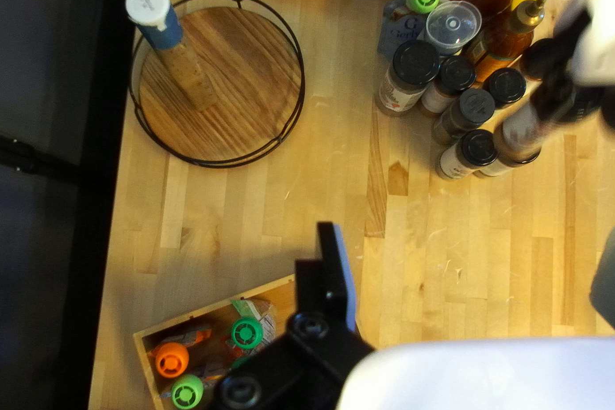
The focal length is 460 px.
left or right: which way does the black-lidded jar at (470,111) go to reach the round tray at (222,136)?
left
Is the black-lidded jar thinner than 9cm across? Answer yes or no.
yes
